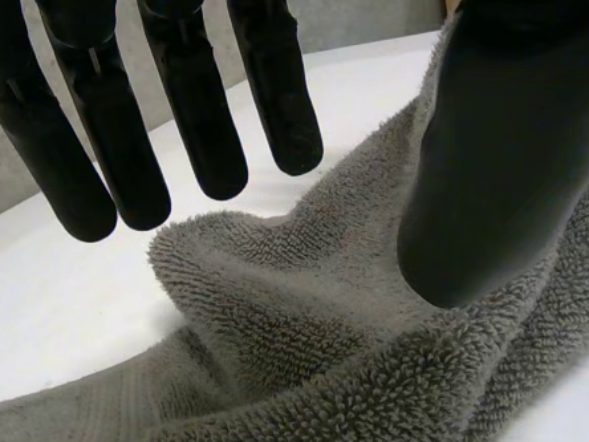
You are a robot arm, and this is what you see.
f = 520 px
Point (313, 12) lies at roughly 102.4 cm from the camera.
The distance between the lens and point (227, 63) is 88.9 cm.
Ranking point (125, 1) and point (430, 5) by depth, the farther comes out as point (430, 5).
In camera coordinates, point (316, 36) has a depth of 103.4 cm.
